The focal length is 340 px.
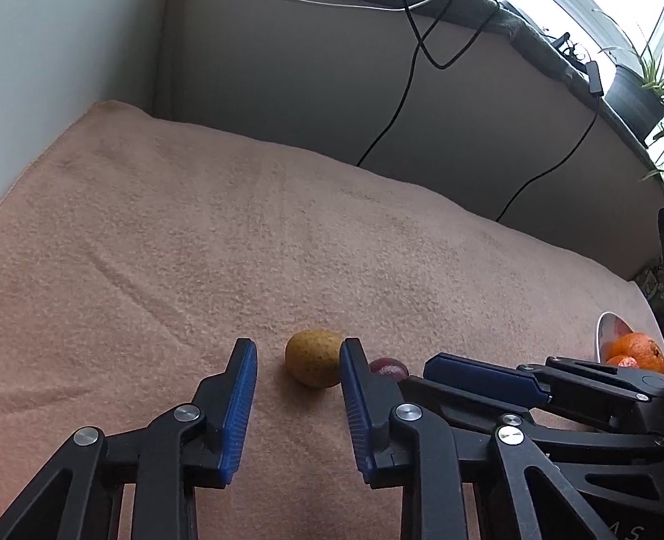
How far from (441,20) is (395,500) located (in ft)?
1.303

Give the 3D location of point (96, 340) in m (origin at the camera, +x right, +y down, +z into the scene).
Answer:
(-0.093, 0.029, 0.111)

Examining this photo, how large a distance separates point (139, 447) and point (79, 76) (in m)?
0.232

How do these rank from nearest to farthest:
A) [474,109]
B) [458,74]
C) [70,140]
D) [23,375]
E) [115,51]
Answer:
[23,375], [70,140], [115,51], [458,74], [474,109]

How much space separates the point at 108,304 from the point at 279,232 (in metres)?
0.098

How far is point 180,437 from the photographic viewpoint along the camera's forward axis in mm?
67

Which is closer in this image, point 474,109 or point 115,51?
point 115,51

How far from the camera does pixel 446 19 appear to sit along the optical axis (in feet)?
0.895

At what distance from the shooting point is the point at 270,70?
313 millimetres

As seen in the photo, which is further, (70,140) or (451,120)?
(451,120)

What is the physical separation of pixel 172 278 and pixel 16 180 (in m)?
0.117

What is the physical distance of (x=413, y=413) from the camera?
80 millimetres

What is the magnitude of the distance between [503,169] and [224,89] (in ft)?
1.211

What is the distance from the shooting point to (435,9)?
26.4 centimetres

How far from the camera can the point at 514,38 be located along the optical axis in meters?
0.281

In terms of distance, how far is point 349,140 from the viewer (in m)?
0.377

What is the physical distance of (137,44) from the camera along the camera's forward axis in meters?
0.224

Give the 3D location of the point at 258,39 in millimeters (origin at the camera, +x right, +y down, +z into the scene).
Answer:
(-70, -236, 286)

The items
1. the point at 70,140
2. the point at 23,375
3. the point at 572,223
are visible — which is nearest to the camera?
the point at 23,375

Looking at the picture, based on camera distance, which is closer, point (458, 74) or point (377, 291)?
point (377, 291)

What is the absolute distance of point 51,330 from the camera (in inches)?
4.02

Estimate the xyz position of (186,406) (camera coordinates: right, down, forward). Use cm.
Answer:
(-3.7, 3.6, 7.8)

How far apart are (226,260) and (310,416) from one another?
8.3 cm
